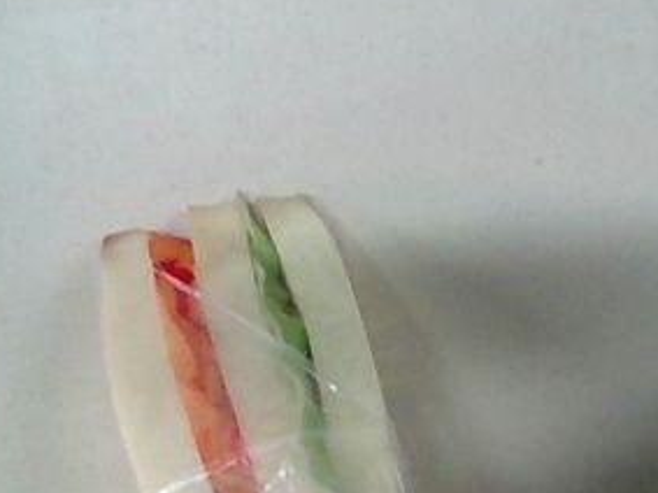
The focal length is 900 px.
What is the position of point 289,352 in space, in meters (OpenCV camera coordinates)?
(-0.006, 0.018, 0.149)

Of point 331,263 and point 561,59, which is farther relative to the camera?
point 561,59

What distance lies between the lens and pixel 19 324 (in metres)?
0.197

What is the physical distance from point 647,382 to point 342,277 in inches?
3.14

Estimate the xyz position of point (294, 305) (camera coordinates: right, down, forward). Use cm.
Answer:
(-0.6, 1.0, 15.6)

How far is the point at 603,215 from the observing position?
7.56 inches

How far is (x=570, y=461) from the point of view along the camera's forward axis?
198 mm

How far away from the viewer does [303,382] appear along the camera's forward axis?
147mm

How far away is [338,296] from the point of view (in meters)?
0.159

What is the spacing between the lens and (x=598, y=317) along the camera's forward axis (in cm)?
19.5

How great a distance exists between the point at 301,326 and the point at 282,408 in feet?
0.052

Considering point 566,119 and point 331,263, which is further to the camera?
point 566,119

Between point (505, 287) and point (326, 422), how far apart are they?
0.217 ft

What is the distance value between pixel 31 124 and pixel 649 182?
132 mm

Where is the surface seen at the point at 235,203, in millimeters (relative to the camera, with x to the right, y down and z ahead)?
(-18, -8, 176)

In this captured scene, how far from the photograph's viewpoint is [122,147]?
0.633 ft

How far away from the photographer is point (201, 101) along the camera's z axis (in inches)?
7.53

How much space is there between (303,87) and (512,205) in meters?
0.051

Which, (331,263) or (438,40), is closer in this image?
(331,263)

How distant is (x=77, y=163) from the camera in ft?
0.634

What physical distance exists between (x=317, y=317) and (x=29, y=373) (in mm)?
79
